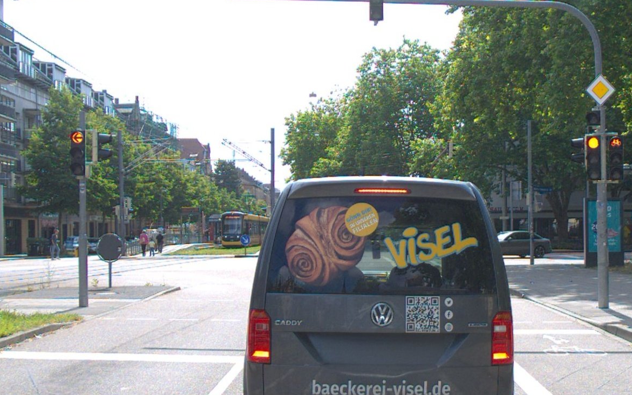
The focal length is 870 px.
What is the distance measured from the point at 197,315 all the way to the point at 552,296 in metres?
8.18

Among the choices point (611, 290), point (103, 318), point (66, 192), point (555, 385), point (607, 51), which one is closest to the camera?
point (555, 385)

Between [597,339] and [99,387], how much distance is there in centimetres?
705

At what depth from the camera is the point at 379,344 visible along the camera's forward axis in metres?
4.99

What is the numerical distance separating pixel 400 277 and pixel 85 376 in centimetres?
370

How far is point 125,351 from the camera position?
35.5ft

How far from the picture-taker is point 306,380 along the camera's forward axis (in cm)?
496

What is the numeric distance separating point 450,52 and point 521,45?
816 cm

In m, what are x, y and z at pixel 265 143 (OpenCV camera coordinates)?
(-3.30, -3.41, 58.47)

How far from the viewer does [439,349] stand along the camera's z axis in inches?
194

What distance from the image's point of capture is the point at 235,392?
8299 mm

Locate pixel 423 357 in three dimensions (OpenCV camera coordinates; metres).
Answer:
(0.63, 0.90, 5.06)

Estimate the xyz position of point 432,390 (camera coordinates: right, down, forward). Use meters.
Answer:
(0.66, 1.04, 4.86)

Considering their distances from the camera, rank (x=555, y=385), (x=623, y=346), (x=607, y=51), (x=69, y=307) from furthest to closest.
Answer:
(x=607, y=51)
(x=69, y=307)
(x=623, y=346)
(x=555, y=385)

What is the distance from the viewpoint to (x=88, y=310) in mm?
16102

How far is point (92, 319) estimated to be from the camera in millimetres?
14719

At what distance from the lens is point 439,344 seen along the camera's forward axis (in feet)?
16.3

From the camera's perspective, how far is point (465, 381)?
4.91 m

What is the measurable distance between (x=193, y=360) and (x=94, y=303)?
25.5ft

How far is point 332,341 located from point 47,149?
249 feet

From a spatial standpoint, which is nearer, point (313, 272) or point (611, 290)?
point (313, 272)

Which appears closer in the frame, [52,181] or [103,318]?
[103,318]

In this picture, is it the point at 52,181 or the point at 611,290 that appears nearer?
the point at 611,290
